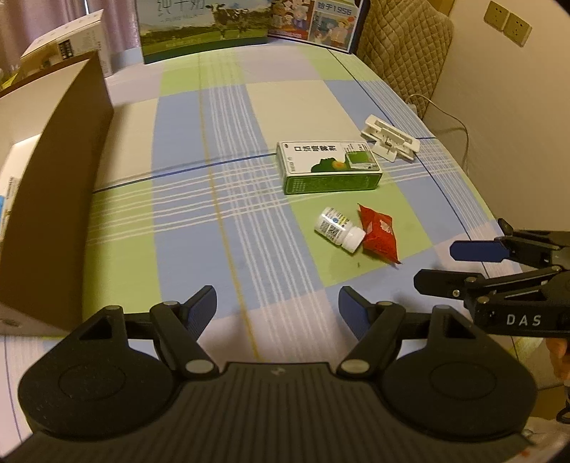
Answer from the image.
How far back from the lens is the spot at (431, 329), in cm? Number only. 6.9
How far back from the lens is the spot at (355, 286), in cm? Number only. 23.2
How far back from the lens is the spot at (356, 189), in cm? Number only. 28.8
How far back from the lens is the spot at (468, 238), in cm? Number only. 27.5
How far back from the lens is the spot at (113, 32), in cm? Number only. 35.6
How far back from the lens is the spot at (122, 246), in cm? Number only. 22.6
